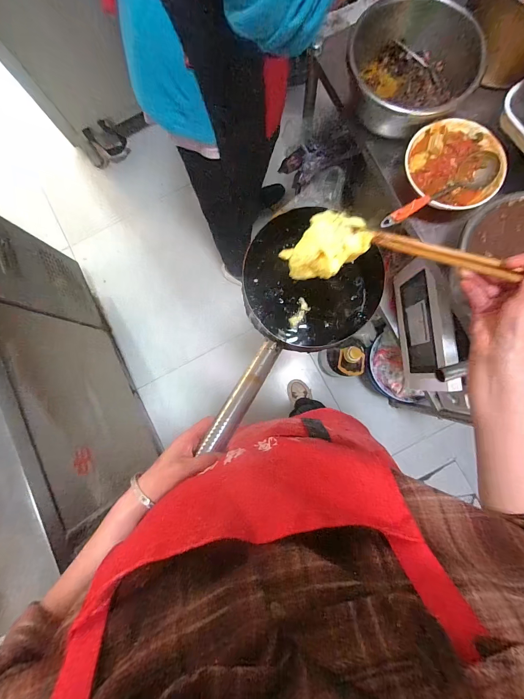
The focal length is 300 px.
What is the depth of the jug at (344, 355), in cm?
121.3
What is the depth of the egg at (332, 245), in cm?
34.5
